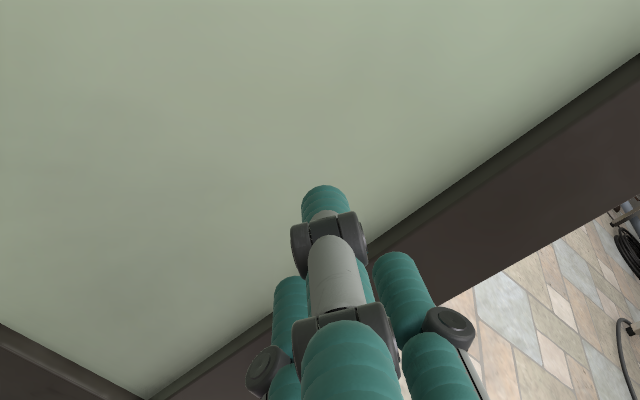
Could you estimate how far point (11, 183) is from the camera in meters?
0.297

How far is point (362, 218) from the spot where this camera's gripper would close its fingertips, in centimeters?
10.5

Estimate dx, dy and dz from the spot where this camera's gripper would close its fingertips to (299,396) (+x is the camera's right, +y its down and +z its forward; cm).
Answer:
(-1.2, 2.6, -3.8)

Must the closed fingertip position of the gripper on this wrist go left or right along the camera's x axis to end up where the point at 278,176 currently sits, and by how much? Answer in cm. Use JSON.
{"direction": "left", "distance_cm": 2.8}

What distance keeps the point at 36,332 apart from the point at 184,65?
264mm

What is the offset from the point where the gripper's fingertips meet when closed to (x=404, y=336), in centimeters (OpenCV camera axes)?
(1.8, 1.5, -1.9)

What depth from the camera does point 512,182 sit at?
0.763 ft

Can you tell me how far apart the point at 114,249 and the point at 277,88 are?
0.512 feet

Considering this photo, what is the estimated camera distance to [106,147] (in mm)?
271

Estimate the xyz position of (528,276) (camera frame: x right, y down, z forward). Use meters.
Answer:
(0.547, 0.201, 1.378)

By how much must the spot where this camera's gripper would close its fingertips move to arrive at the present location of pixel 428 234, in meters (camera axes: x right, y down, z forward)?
(0.046, -0.008, 0.084)

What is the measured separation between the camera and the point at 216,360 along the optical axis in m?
0.360

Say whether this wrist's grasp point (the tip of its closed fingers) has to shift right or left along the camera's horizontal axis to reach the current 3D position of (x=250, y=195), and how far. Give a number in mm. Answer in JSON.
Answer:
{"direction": "left", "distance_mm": 44}

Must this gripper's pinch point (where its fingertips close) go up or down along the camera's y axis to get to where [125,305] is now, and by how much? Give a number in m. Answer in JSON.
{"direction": "down", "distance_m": 0.045}

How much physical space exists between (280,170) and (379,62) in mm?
76

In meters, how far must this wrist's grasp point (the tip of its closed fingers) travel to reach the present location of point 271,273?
0.145

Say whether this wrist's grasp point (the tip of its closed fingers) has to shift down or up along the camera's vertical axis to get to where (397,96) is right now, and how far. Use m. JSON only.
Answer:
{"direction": "up", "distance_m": 0.071}

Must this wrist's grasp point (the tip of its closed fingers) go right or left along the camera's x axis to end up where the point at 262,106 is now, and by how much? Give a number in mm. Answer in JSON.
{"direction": "left", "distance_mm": 34}

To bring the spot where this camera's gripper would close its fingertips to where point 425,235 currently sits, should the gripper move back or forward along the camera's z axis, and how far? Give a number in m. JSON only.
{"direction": "forward", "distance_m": 0.084}

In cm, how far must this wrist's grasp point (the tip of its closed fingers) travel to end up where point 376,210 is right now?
10.3
